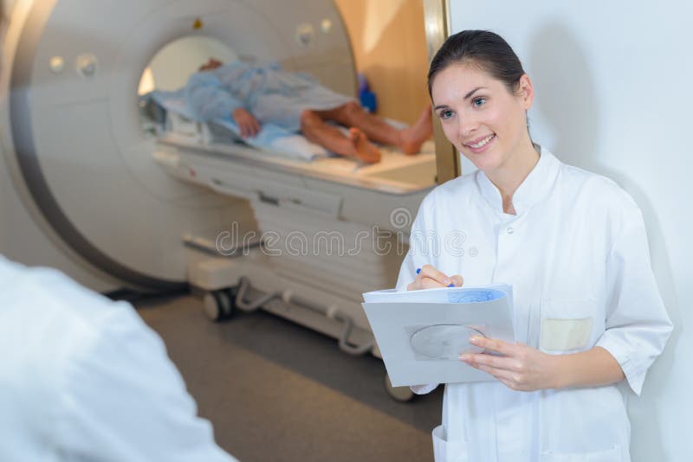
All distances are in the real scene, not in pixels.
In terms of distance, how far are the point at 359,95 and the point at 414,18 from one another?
0.51 metres

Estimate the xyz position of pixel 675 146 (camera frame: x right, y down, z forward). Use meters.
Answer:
(0.53, -0.14, 1.31)

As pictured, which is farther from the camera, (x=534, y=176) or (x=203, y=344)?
(x=203, y=344)

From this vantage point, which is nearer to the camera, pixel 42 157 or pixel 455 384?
pixel 455 384

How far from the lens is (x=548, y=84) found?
147 centimetres

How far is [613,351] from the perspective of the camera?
1262 millimetres

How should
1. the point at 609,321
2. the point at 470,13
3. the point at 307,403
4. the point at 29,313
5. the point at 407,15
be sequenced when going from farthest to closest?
the point at 407,15, the point at 307,403, the point at 470,13, the point at 609,321, the point at 29,313

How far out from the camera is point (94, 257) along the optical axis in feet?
12.0

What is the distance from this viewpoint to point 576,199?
4.27ft

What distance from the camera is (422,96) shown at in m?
3.97

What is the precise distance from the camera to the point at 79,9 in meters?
3.39

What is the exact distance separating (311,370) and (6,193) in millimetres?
1654

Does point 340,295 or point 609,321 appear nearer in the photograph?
point 609,321

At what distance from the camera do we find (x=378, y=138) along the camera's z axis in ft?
10.5

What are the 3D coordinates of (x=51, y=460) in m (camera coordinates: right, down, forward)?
(-0.23, 0.18, 0.63)

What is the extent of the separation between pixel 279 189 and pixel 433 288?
5.88 ft

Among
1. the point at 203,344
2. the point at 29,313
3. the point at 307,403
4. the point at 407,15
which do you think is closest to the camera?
the point at 29,313

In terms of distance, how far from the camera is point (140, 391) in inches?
25.5

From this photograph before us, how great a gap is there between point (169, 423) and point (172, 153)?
121 inches

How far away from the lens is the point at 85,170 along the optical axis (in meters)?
3.56

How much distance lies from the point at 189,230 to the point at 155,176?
1.02ft

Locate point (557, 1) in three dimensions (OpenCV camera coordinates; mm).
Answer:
(369, -402, 1407)

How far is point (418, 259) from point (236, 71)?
2.37 metres
